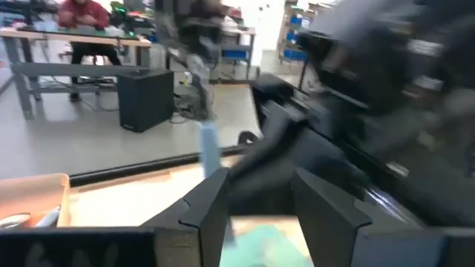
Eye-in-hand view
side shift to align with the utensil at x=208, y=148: 1.0 inches to the left.
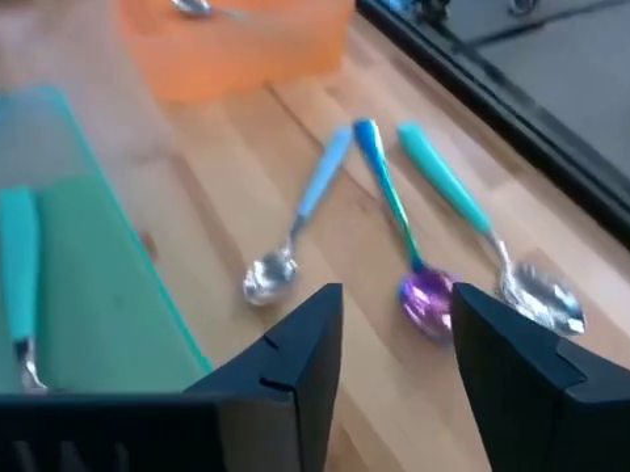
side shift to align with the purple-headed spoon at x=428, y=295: 1.0 inches to the right.
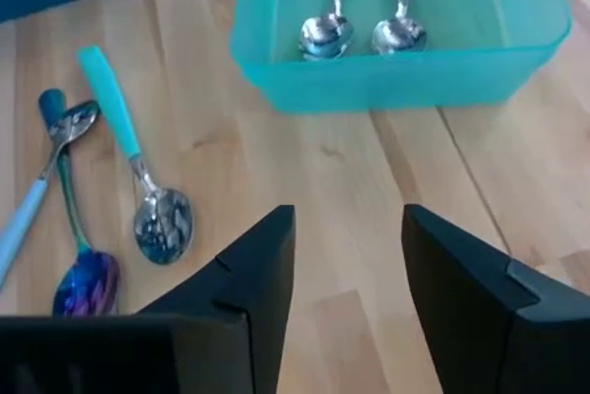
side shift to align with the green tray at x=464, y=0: 3.9 inches to the right.
